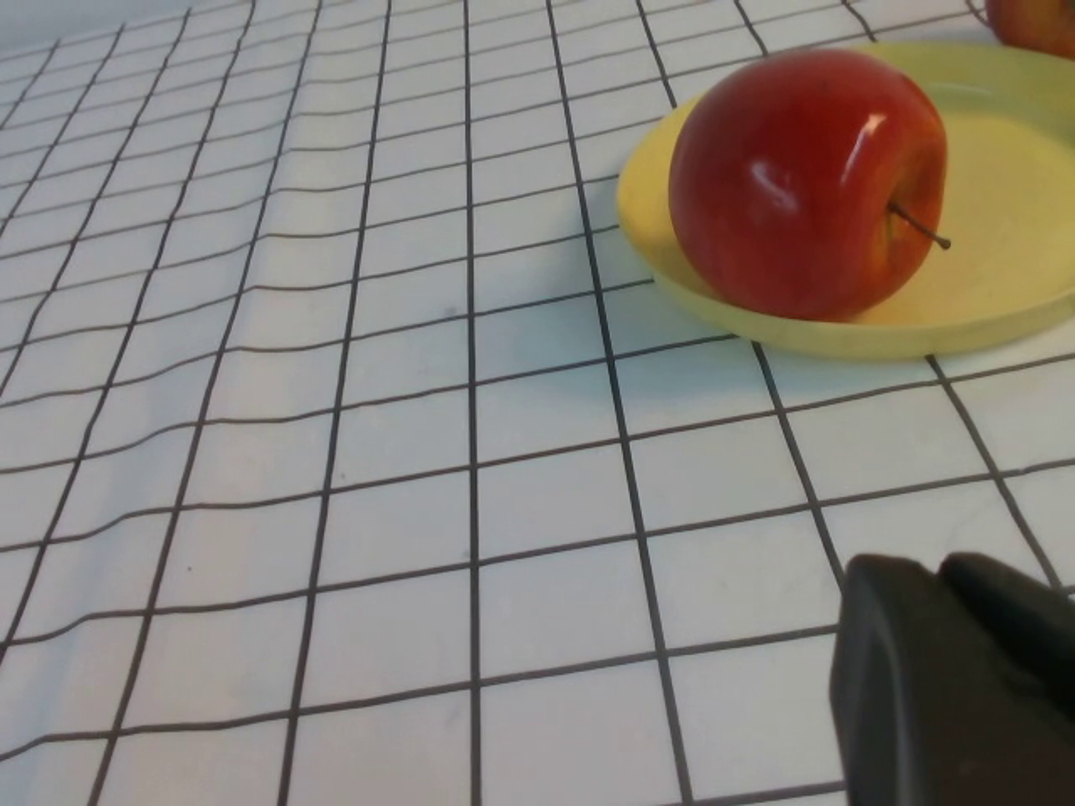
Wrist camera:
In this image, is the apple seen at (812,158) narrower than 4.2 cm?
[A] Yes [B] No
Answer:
B
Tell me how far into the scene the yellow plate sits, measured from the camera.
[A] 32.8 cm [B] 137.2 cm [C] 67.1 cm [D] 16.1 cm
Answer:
A
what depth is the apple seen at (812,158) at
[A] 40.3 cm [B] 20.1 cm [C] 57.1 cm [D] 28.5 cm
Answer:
D
